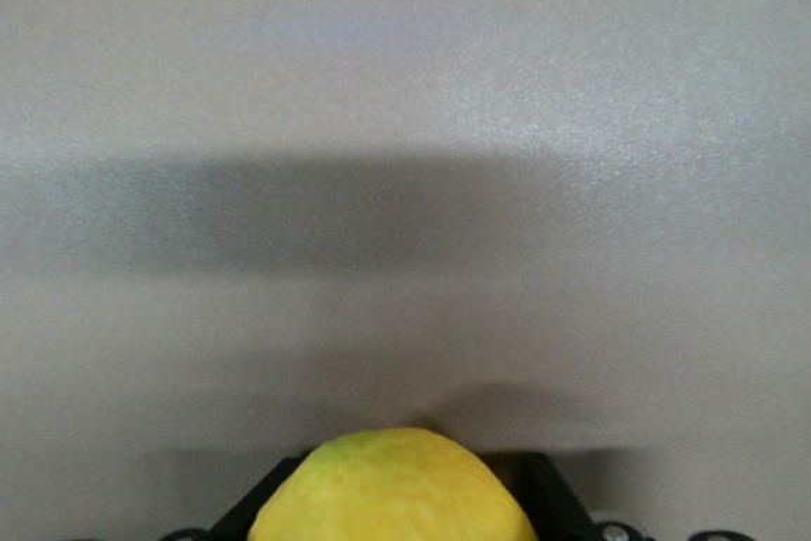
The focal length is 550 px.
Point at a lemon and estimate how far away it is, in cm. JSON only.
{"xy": [391, 517], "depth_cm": 10.3}
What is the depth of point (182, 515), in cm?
15.3
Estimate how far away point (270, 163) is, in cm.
13.6
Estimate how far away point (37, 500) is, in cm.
15.4
